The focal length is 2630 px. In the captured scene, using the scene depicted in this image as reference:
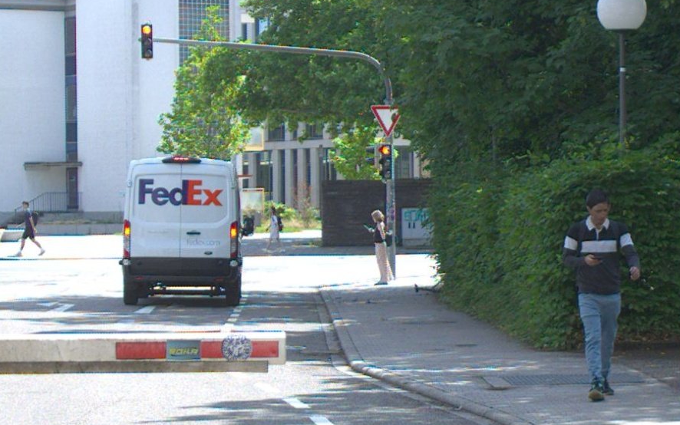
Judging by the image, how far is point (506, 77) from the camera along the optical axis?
35.3m

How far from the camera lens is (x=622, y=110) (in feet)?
112

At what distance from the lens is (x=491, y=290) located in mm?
41105

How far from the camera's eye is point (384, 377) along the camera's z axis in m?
24.8

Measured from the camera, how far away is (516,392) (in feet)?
72.8

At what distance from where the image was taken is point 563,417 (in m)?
19.4

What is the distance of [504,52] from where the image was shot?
110ft

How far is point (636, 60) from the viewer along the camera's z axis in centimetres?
3373

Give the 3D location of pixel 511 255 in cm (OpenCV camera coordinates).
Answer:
(231, 58, 3543)

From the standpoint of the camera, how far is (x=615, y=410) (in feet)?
65.2
